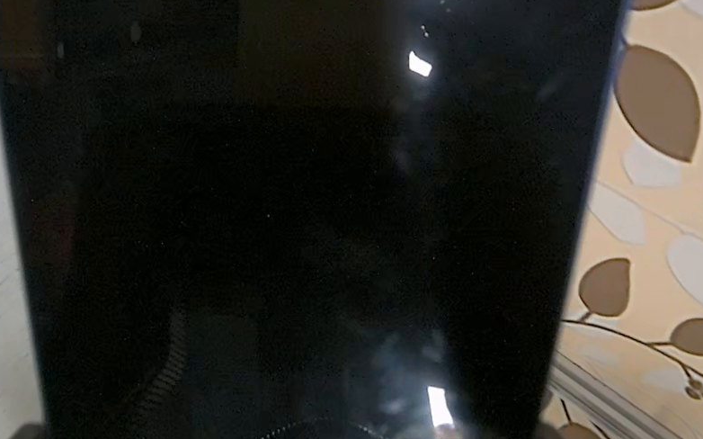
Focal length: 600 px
(1) Which object has the greater depth, point (591,377) or point (530,415)? Reply in plain English.
Solution: The more distant is point (591,377).
(2) Which object has the greater depth, point (677,115) or point (617,13)? Reply in plain English.
Solution: The more distant is point (677,115).
(3) Which object has the greater depth, point (632,343) or point (9,374)? Reply in plain English.
Solution: The more distant is point (632,343).
(4) Tell me the distance between the camera and point (644,55). Reply in plain English.
Solution: Estimated at 558 mm.
(5) In three-dimensional space, how far apart are point (677,115) and point (617,13)? Reply in plain English.
Solution: Approximately 572 mm.
